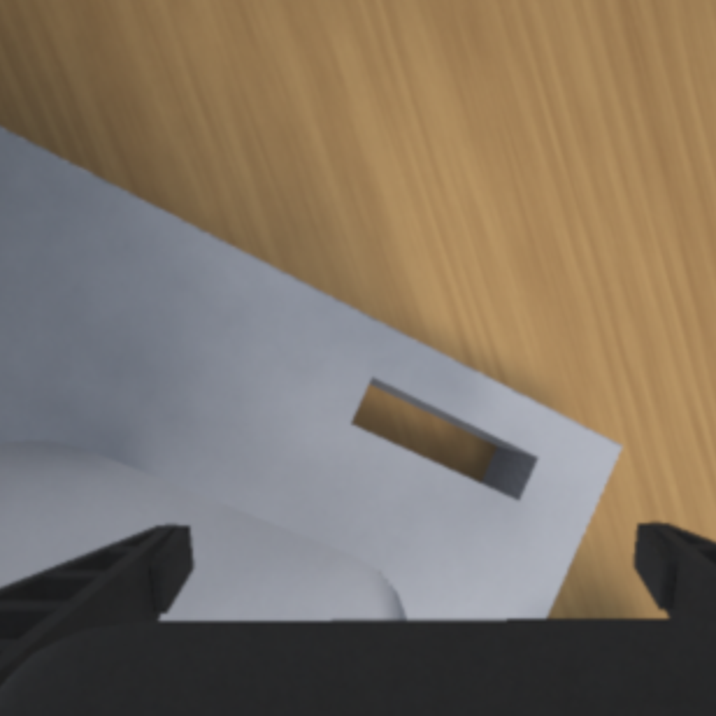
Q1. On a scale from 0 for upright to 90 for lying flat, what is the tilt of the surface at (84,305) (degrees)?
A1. 90 degrees

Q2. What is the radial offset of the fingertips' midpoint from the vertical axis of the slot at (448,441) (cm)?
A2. 2.3 cm

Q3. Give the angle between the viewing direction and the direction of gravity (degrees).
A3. 12 degrees

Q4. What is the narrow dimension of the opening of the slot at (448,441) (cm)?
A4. 1.1 cm

